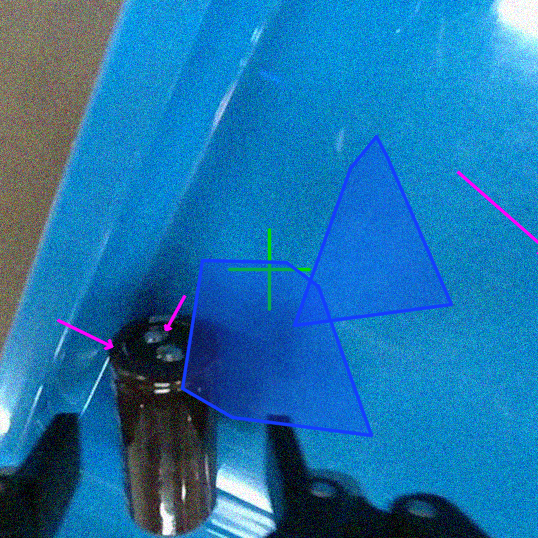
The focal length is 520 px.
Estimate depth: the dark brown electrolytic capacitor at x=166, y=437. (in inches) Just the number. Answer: 5.1
